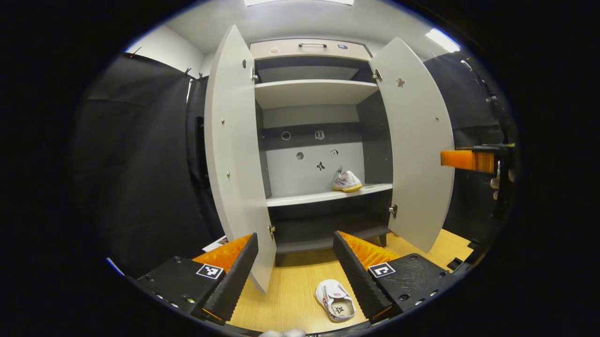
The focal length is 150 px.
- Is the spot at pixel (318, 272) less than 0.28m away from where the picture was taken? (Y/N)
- N
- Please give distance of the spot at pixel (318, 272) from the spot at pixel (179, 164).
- Around 0.93m, point to point.
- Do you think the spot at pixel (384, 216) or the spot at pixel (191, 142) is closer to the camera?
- The spot at pixel (384, 216) is closest.
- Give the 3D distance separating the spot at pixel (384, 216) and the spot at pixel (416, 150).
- Looks like 0.33m.
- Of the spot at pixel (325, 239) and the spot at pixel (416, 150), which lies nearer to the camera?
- That's the spot at pixel (416, 150).
